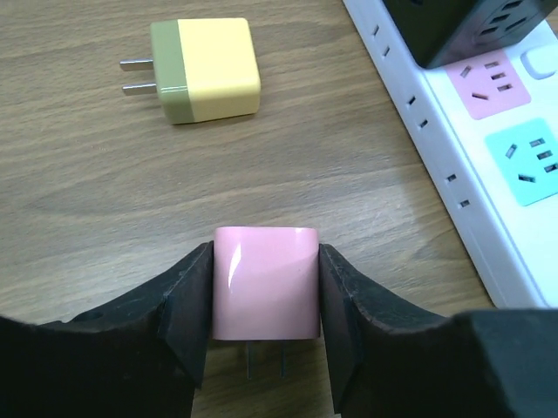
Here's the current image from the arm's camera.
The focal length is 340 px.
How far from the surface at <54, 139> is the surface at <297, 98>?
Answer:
around 4.7 inches
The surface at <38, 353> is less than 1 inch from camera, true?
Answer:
no
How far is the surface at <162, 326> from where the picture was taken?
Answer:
around 3.4 inches
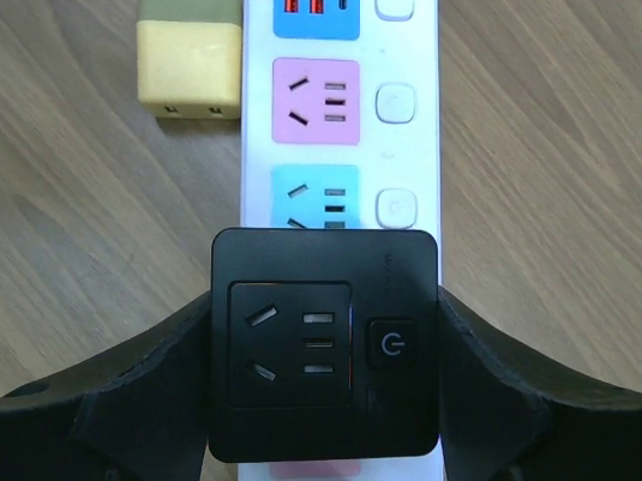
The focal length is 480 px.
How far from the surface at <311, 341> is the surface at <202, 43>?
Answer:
around 5.0 inches
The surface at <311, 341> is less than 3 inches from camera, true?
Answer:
no
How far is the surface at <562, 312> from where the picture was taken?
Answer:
around 8.3 inches
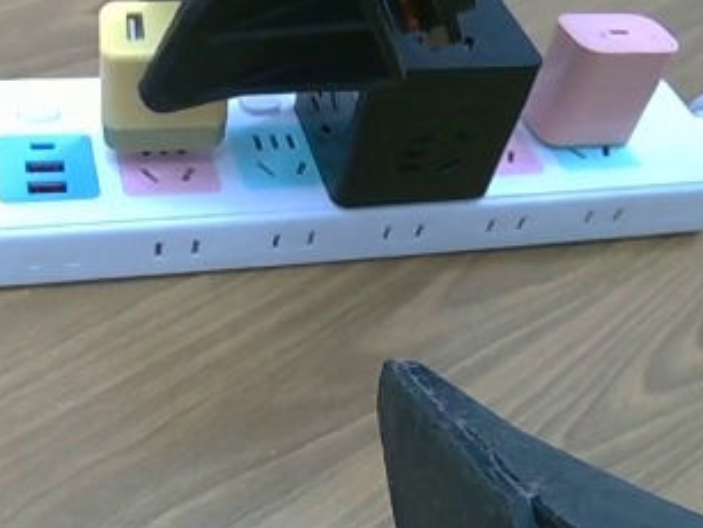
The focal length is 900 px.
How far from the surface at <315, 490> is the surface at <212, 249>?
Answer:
around 3.5 inches
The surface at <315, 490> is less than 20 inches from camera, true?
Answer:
yes
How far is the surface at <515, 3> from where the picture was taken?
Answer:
around 19.4 inches
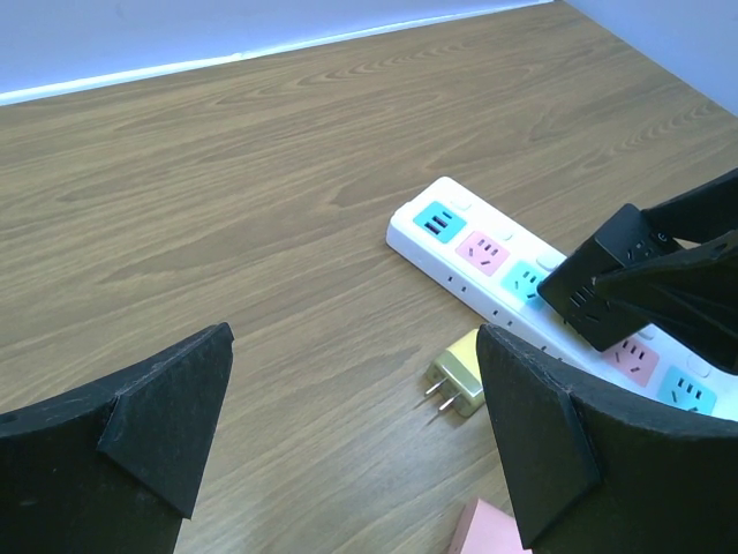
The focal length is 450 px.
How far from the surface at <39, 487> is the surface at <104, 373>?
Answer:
around 10.0 inches
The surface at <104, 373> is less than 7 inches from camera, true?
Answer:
no
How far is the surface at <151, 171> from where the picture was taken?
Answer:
around 15.3 inches
